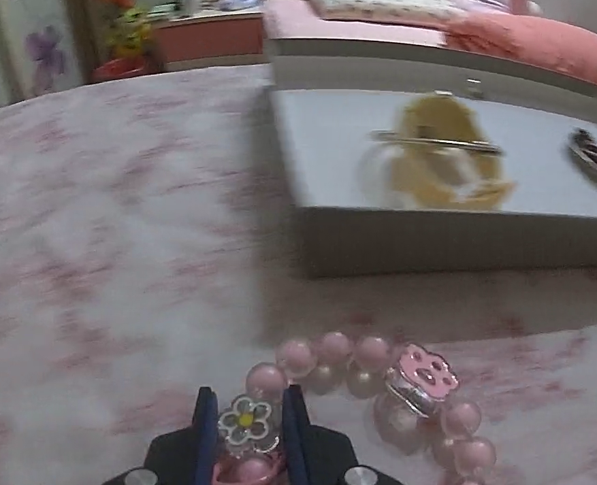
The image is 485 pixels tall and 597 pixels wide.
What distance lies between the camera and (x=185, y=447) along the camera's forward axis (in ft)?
0.28

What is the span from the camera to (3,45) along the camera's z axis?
3.330 ft

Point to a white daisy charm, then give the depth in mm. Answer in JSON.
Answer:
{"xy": [246, 422], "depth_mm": 112}

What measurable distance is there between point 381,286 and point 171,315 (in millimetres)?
81

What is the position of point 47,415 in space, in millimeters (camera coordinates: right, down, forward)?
(-84, 56, 113)

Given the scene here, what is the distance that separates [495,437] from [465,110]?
0.537 feet

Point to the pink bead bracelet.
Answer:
(389, 373)

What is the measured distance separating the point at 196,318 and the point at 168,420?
0.132ft

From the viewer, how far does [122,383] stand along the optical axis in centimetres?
12.5

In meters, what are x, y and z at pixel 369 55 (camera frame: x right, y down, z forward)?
(0.056, -0.143, 0.295)

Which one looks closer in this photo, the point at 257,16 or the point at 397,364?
the point at 397,364

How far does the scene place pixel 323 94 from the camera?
0.942 ft

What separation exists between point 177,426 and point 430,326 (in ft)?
0.31

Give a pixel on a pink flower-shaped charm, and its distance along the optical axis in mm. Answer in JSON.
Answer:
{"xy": [426, 376], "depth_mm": 127}

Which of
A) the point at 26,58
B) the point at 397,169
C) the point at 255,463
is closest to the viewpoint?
the point at 255,463

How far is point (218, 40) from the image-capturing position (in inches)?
65.27

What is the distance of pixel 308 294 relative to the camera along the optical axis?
157 mm

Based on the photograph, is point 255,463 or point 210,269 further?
point 210,269

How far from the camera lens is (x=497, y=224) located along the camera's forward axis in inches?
5.78

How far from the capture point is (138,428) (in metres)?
0.11
